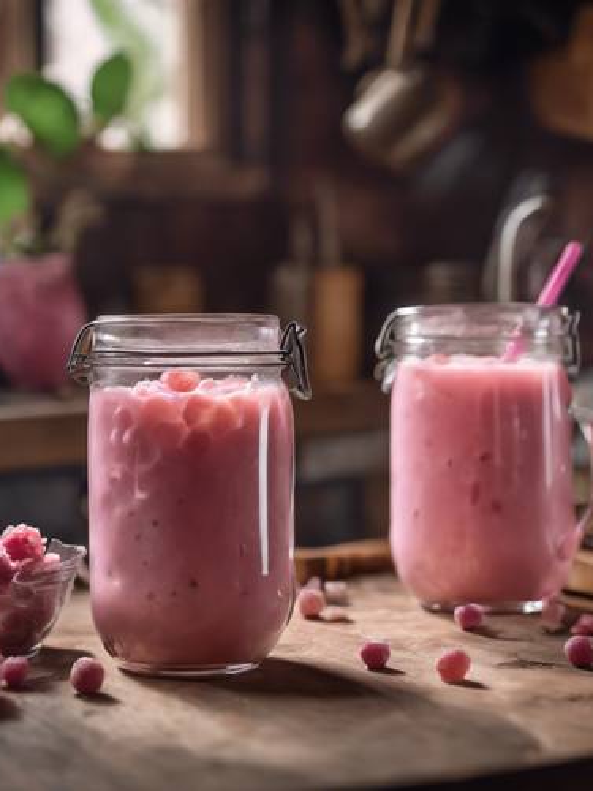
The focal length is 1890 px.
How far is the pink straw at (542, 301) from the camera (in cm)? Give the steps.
Endpoints: (578, 241), (510, 359)
Actual span ≈ 6.5 cm
Span in the image = √((578 − 510)² + (359 − 241)²) = 136 px
Depth = focal length × actual span / span in the image = 1890 × 6.5 / 136 = 90.3 cm
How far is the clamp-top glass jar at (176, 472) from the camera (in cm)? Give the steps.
Endpoints: (190, 314), (190, 675)
Actual span ≈ 14.7 cm
Span in the image = 675 − 314 = 361 px
Depth = focal length × actual span / span in the image = 1890 × 14.7 / 361 = 77.0 cm
